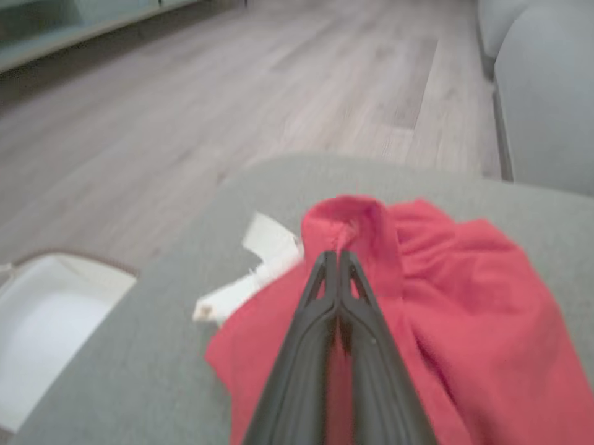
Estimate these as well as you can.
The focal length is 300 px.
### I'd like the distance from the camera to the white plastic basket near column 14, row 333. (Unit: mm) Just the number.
503

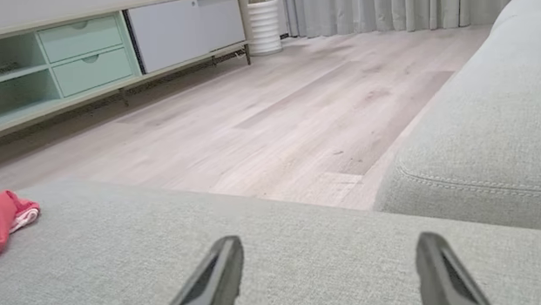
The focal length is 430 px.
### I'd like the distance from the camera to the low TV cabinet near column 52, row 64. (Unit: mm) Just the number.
2008

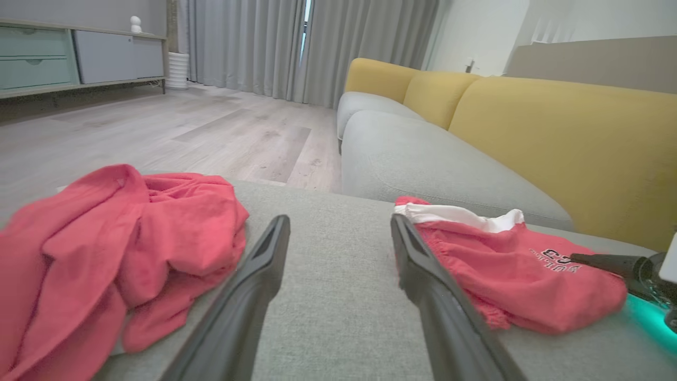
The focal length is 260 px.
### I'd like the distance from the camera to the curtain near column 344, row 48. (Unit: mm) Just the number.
3174

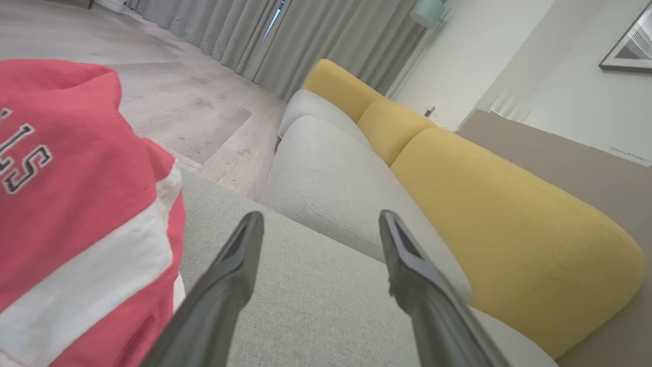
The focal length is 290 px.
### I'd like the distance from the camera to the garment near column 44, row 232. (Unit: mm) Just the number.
138

